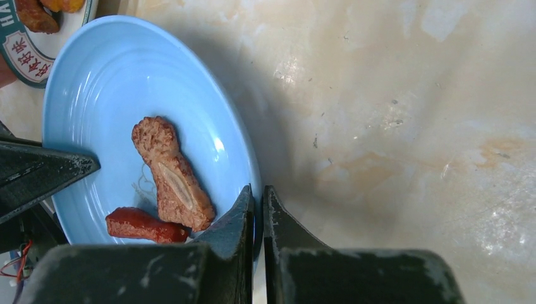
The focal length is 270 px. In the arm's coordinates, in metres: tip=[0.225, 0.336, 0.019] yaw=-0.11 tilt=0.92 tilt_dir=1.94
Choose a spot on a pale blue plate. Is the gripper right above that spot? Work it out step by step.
Pale blue plate: at (129, 75)
Going straight down, the gripper lands at: (266, 189)
Error right in the picture: about -0.098 m
Error up in the picture: about 0.069 m
Picture right, in the arm's axes = (cos(yaw), sin(yaw)) = (cos(-0.11), sin(-0.11)) = (0.994, -0.110)
Picture up, in the arm's axes = (-sin(yaw), cos(yaw)) = (0.110, 0.994)
Move = error right * picture right + error up * picture up = -0.098 * (0.994, -0.110) + 0.069 * (0.110, 0.994) = (-0.090, 0.079) m
New position = tip + move = (0.225, 0.336) + (-0.090, 0.079) = (0.135, 0.415) m
Distance to move = sqrt((-0.090)^2 + 0.079^2) = 0.120 m
Lined up (within 0.02 m)? 0.120 >= 0.02, so no
